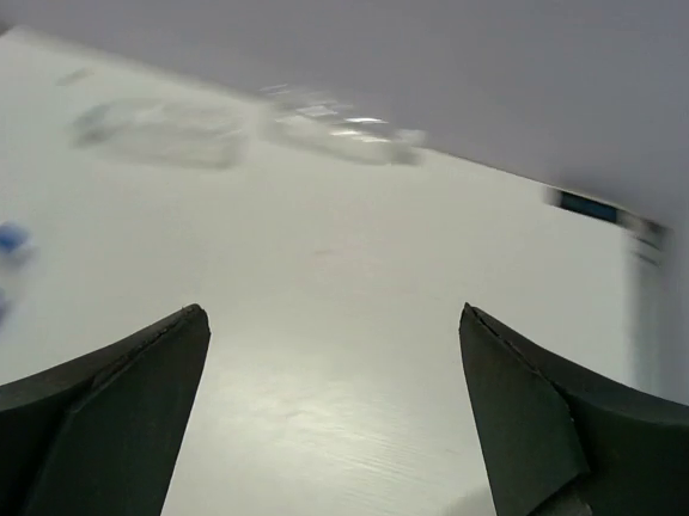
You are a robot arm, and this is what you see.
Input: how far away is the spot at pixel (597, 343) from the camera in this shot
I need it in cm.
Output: 54.0 cm
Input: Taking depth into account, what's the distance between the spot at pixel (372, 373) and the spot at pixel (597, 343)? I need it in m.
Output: 0.271 m
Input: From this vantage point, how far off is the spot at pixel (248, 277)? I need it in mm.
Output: 546 mm
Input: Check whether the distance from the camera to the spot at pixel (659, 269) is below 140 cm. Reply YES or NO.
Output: YES
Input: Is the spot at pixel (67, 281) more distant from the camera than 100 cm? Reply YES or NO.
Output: NO
